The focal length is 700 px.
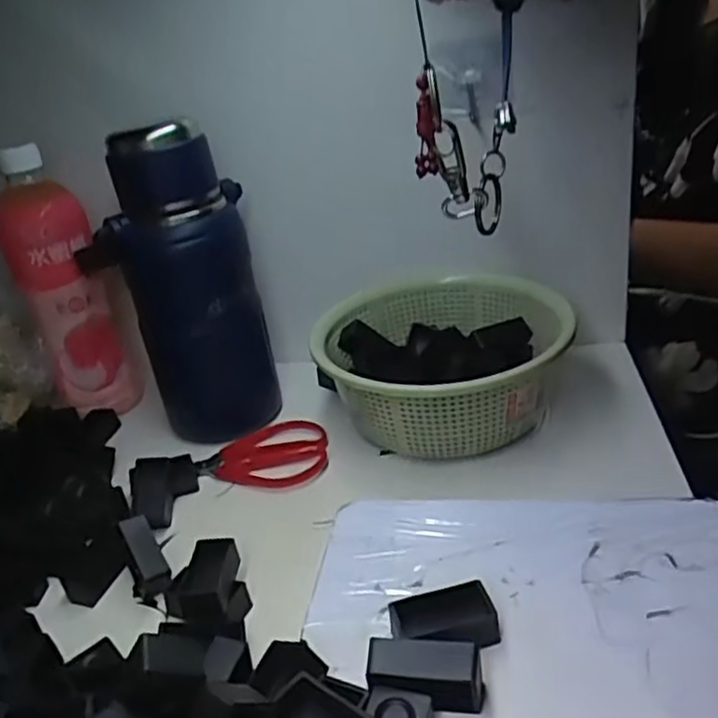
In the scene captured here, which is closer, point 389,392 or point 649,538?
point 649,538

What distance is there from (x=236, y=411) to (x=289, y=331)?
25.3cm

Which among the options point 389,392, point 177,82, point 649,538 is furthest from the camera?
point 177,82

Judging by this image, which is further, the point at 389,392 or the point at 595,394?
the point at 595,394

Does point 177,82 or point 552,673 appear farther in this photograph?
point 177,82

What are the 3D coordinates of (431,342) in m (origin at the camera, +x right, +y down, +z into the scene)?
(0.052, -0.012, 0.503)

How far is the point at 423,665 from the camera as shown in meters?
0.260

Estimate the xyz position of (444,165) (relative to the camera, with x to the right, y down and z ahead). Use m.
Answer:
(0.046, -0.103, 0.372)

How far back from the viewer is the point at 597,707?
0.262m

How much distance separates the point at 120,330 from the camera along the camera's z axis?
1.920 feet

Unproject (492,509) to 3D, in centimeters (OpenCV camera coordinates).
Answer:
(6.9, 7.8, 36.2)

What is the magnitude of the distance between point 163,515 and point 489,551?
214mm

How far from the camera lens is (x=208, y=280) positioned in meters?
0.463

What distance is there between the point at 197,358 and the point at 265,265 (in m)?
0.232

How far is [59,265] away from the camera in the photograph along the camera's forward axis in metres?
0.516

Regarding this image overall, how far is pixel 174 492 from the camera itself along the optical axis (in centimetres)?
46.5

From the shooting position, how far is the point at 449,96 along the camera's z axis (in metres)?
0.535

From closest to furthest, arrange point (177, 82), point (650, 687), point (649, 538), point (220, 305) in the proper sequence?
point (650, 687), point (649, 538), point (220, 305), point (177, 82)

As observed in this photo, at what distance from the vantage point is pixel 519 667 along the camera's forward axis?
0.923ft

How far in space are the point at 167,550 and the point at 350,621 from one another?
173mm

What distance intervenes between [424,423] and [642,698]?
0.655 ft

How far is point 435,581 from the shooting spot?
1.077 ft

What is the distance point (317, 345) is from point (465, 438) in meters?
0.117
